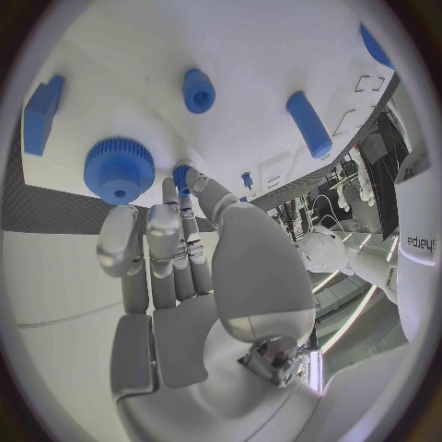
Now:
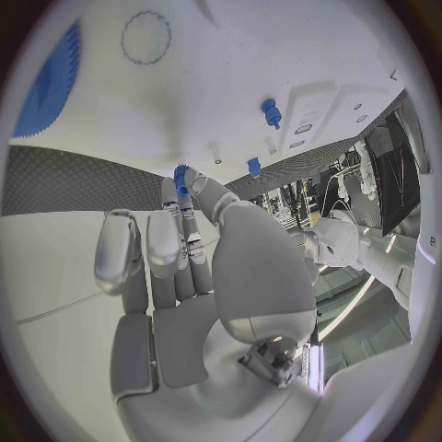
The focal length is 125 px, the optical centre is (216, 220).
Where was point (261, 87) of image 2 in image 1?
[238, 171]
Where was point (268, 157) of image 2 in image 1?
[254, 195]
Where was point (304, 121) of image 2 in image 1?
[273, 174]
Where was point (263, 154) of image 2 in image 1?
[249, 194]
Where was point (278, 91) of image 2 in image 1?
[249, 169]
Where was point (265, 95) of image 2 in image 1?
[241, 172]
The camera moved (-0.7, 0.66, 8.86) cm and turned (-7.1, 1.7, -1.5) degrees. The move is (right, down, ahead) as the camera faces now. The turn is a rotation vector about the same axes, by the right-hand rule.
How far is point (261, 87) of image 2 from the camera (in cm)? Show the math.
Same point in image 1: (238, 171)
Lens distortion: too large to triangulate
Depth by eye ~ 7.0 cm
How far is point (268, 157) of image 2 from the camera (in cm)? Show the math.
Same point in image 1: (254, 195)
Lens distortion: too large to triangulate
Depth by eye ~ 20.3 cm
